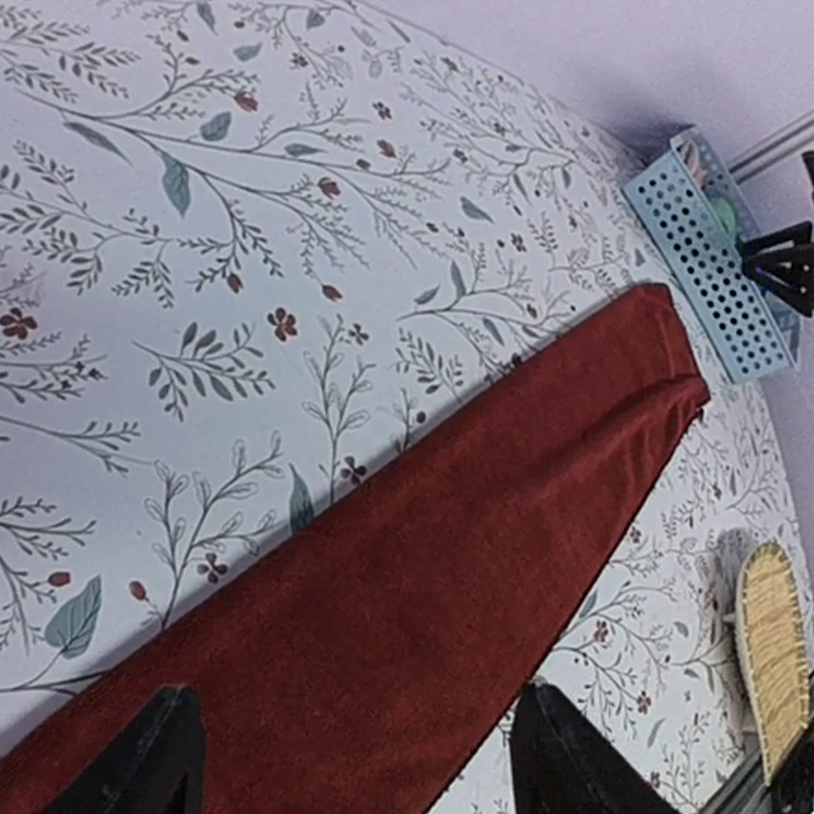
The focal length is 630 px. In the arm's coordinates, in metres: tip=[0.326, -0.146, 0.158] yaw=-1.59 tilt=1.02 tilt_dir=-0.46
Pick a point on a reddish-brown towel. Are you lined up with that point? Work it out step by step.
Reddish-brown towel: at (356, 665)
Where the gripper would land if it went straight down: (126, 680)
Offset right in the picture ≈ 0.101 m
Offset up in the picture ≈ 0.011 m
Picture right, in the arm's axes = (cos(yaw), sin(yaw)) = (cos(-1.59), sin(-1.59)) = (-0.019, -1.000)
Picture up, in the arm's axes = (-sin(yaw), cos(yaw)) = (1.000, -0.019)
Move = offset right × picture right + offset up × picture up = 0.101 × (-0.019, -1.000) + 0.011 × (1.000, -0.019) = (0.009, -0.101) m
Target = tip + move = (0.326, -0.146) + (0.009, -0.101) = (0.335, -0.247) m
Distance to move = √(0.009² + (-0.101)²) = 0.101 m
Lined up (within 0.02 m)? 0.101 ≥ 0.02, so no
